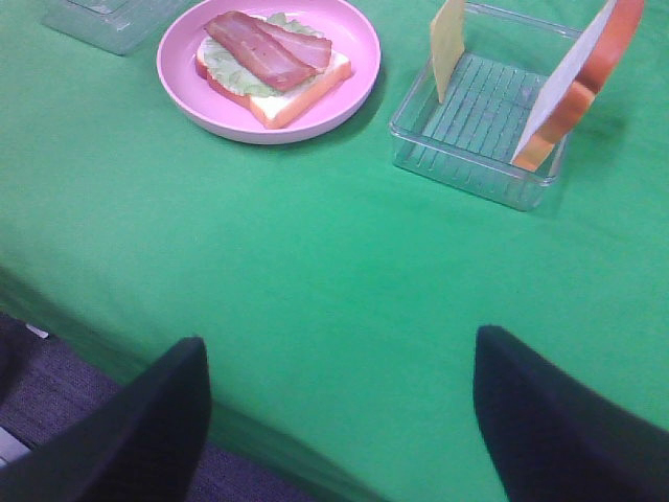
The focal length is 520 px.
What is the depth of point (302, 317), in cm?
37.3
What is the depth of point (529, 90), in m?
0.507
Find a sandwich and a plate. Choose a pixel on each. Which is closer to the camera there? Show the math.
Sandwich: pixel (273, 65), depth ≈ 47.4 cm
Plate: pixel (336, 18), depth ≈ 53.7 cm
Comparison: 47.4 < 53.7
Closer to the camera: sandwich
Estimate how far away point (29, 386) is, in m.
0.980
